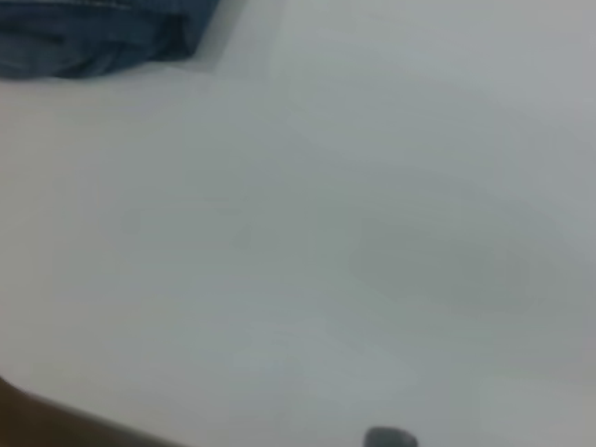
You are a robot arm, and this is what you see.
The depth of the spot at pixel (391, 100) is 0.44 m.
Seen from the camera, the spot at pixel (556, 111) lies at a depth of 0.43 m.
The spot at pixel (461, 42) is at a depth of 0.45 m.
